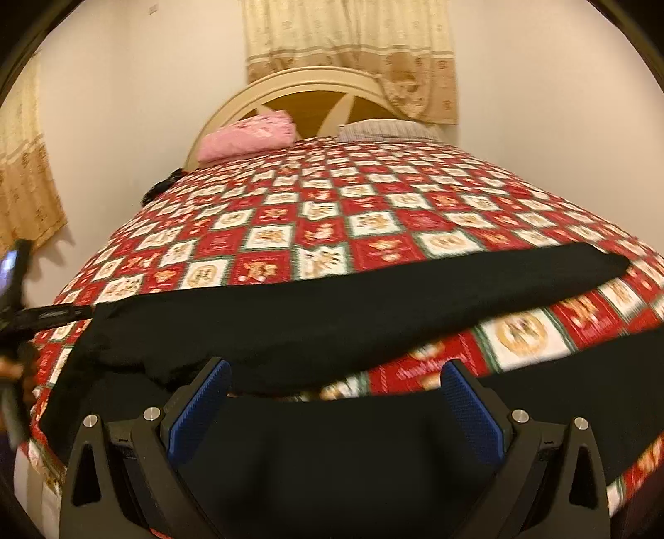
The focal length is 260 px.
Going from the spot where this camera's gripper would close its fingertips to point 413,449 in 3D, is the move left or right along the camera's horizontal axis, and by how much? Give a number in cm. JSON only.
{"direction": "right", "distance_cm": 4.7}

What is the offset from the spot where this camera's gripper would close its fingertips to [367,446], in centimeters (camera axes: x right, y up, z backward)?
(1.9, -6.3, -0.5)

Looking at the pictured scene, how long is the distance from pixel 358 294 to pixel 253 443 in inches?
6.85

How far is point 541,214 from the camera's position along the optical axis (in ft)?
1.504

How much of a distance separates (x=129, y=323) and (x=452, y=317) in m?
0.393

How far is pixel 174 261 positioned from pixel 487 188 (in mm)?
784

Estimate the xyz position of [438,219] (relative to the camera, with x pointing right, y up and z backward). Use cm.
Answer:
(19.0, 12.1, -43.6)

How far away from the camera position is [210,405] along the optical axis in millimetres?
87

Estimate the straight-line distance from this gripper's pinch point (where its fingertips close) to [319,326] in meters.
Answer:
0.105

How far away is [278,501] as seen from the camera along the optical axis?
10.7cm

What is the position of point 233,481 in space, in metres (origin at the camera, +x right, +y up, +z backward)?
(-0.065, -0.124, -0.116)

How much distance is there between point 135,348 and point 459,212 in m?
0.584

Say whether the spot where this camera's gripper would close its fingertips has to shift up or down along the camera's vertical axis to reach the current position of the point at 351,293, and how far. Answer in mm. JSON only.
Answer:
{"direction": "up", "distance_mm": 28}

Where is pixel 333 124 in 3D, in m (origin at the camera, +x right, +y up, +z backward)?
(-0.012, 1.053, -1.433)

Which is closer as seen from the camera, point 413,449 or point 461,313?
point 413,449

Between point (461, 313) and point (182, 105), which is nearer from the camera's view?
point (461, 313)

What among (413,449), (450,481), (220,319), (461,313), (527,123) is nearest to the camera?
(450,481)

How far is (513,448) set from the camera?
1.96 inches

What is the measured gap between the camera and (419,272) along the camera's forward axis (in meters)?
0.270

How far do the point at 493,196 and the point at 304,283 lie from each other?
55.4 centimetres

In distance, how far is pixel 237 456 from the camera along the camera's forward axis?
0.132m

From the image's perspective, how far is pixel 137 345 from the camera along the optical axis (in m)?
0.232

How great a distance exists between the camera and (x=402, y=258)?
34.1 centimetres

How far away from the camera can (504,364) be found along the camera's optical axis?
0.165 m

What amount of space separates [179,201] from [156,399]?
2.521 ft

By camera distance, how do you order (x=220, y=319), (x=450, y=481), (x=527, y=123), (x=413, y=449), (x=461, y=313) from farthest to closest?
(x=527, y=123) → (x=220, y=319) → (x=461, y=313) → (x=413, y=449) → (x=450, y=481)

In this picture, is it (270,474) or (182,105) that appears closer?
(270,474)
